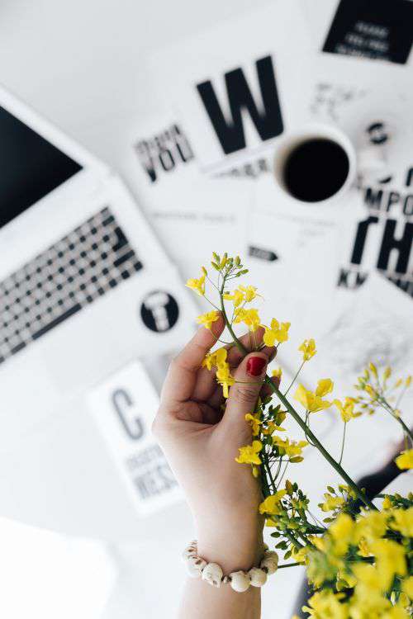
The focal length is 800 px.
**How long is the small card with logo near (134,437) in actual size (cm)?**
approximately 16.1 centimeters

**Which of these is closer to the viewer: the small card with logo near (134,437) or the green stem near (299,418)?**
the green stem

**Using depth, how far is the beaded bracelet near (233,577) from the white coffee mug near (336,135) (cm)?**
approximately 42.1 centimeters

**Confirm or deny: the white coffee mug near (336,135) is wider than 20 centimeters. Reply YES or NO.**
NO

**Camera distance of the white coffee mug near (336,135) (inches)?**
approximately 30.6 inches

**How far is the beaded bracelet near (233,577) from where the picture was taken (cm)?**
approximately 63.9 centimeters

